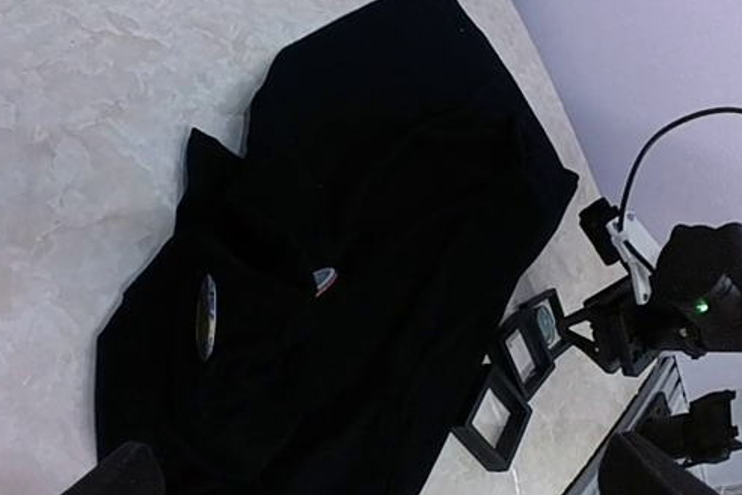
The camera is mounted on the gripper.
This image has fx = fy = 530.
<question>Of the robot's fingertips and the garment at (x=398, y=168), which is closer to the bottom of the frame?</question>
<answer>The robot's fingertips</answer>
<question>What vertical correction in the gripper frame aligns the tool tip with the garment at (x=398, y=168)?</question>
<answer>Down: 7.6 cm</answer>
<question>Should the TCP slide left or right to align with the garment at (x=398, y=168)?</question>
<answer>Right</answer>
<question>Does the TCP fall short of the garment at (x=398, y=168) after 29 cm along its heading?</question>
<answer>Yes</answer>
